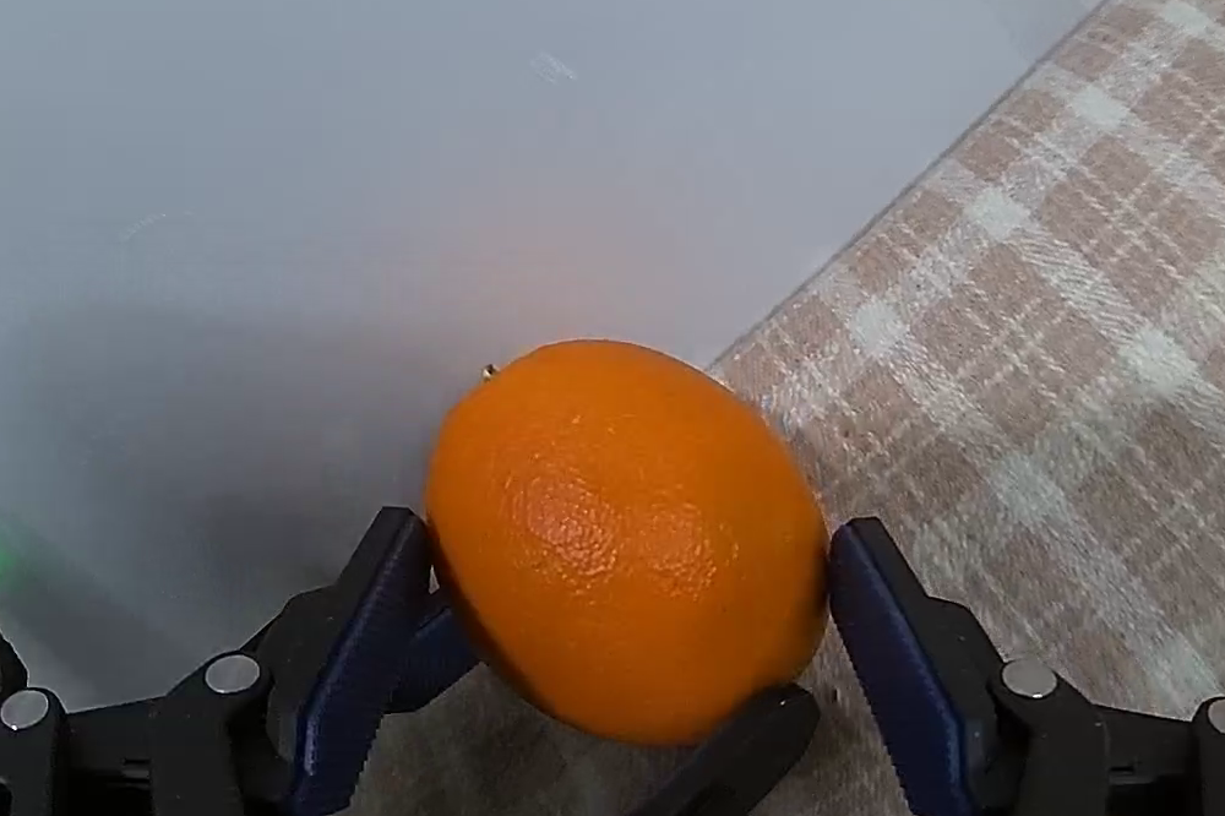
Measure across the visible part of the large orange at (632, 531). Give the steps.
Actual size ≈ 5.6 cm
Edge pixels: (474, 637), (777, 436)
Apparent size = √((777 − 474)² + (637 − 436)²) = 364 px
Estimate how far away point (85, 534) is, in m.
0.136
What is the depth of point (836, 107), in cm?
14.5
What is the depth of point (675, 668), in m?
0.099
